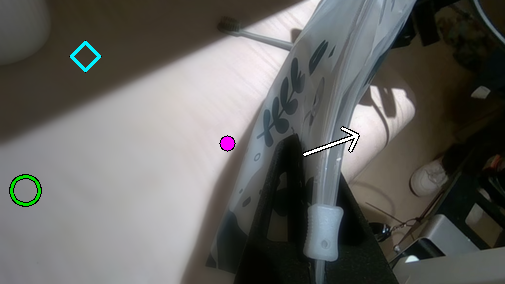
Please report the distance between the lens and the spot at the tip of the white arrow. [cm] 34.7 centimeters
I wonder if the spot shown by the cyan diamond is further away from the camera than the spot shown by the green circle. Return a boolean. true
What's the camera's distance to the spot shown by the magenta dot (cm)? 30.1 centimeters
